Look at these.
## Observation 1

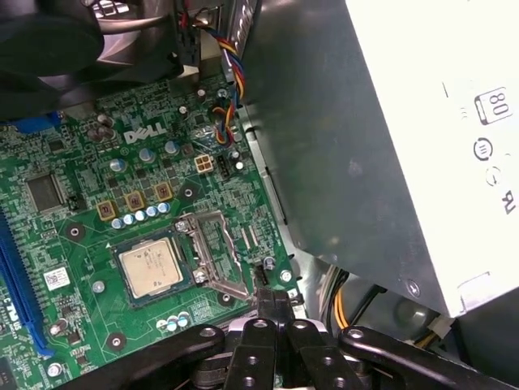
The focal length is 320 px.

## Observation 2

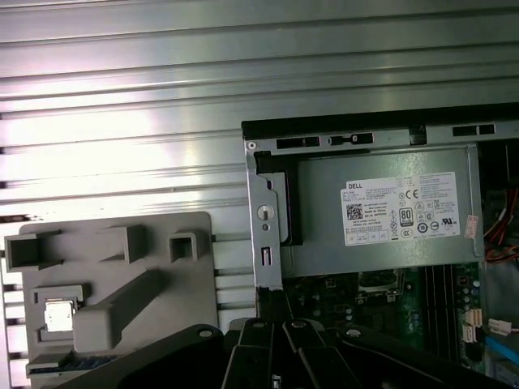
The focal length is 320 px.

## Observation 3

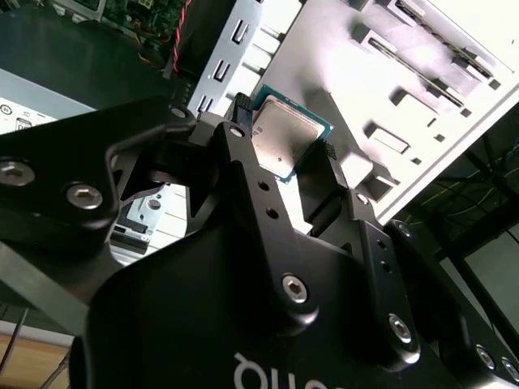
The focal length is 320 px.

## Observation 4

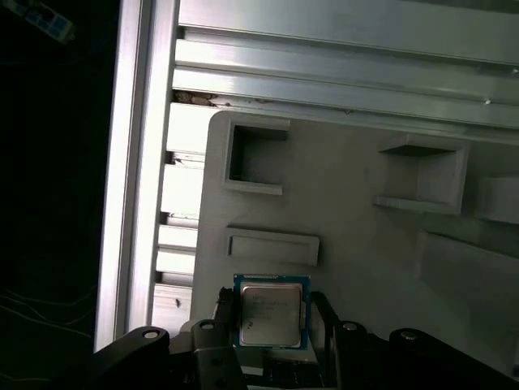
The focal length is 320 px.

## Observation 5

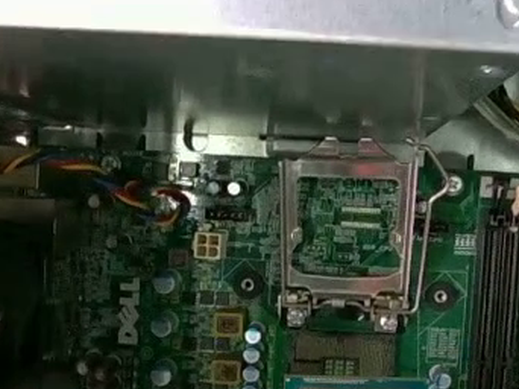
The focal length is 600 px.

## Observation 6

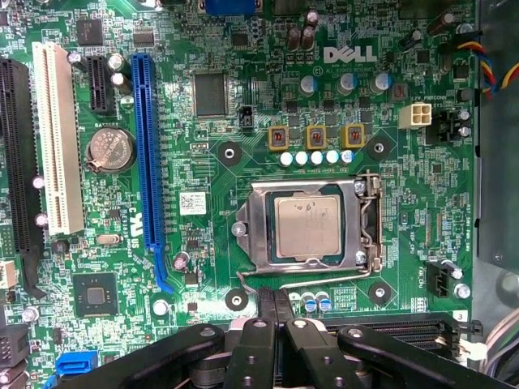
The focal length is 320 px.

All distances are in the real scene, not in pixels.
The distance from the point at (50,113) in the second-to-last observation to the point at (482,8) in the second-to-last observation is 6.3 inches.
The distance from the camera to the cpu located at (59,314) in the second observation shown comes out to 13.8 inches.
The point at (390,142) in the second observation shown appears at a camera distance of 7.9 inches.
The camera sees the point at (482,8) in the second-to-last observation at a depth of 3.5 inches.
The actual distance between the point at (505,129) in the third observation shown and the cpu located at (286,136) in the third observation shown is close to 62.5 inches.
